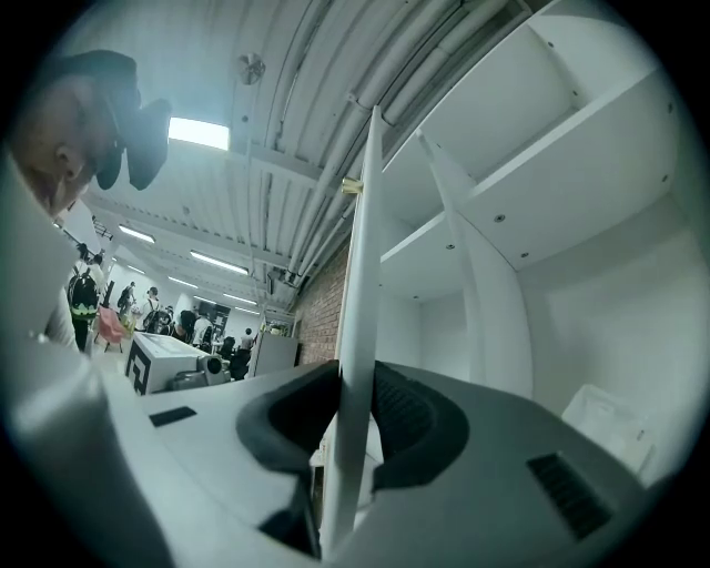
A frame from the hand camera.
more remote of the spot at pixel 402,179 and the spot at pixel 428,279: The spot at pixel 402,179.
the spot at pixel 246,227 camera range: 219.8 centimetres.
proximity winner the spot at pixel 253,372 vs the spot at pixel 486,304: The spot at pixel 486,304.
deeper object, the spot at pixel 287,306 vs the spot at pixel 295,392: The spot at pixel 287,306.
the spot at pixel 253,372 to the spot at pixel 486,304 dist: 233.6 centimetres.
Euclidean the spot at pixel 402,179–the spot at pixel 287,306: 446.6 centimetres.
